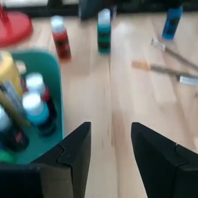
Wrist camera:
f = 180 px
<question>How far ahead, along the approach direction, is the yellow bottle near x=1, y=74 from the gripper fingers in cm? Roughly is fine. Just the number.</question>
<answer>13</answer>
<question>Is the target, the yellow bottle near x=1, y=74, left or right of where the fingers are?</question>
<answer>left</answer>
